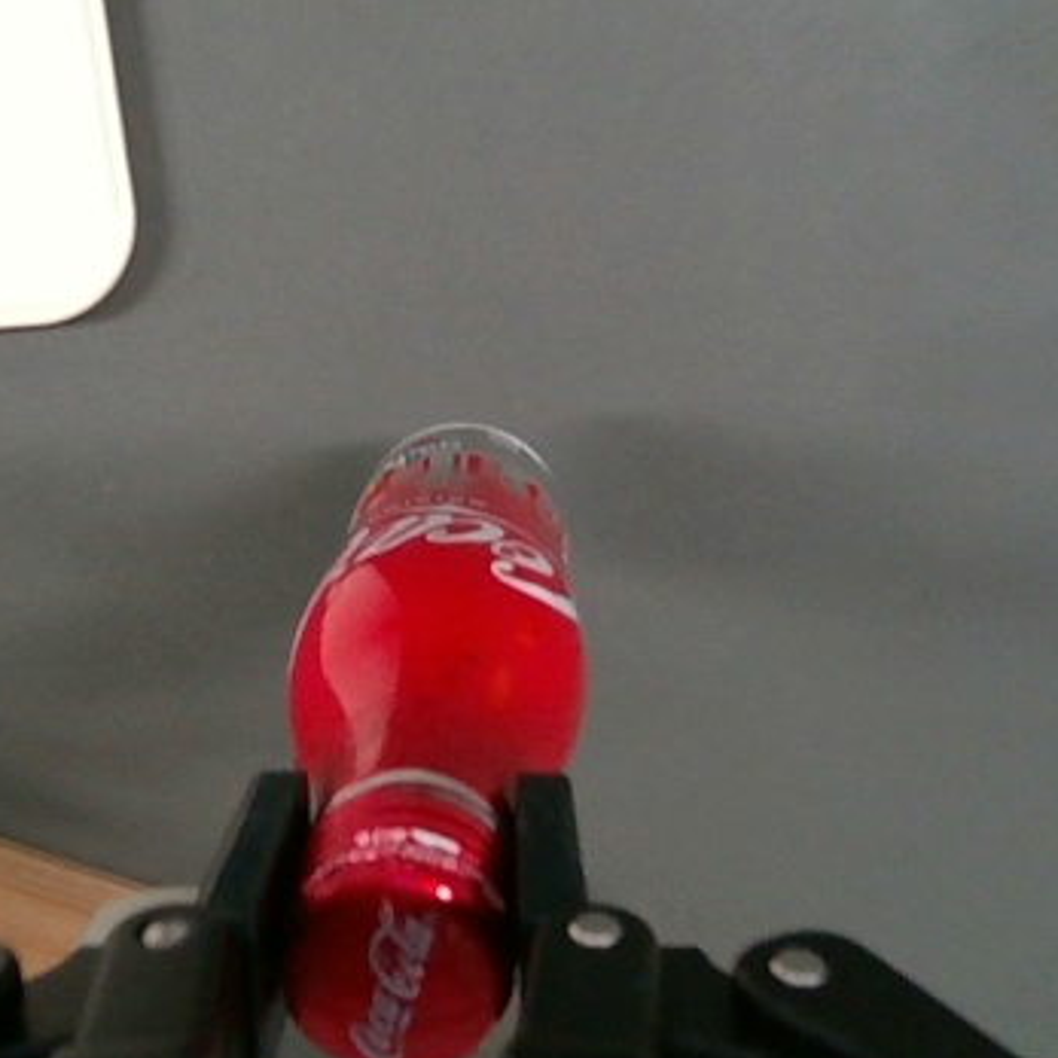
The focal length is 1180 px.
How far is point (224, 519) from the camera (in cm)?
39.5
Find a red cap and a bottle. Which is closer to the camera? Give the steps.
Red cap: at (403, 946), depth ≈ 12.7 cm
Bottle: at (437, 650), depth ≈ 18.0 cm
Comparison: 12.7 < 18.0
Closer: red cap
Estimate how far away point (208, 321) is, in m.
0.378
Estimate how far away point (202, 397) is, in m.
0.384
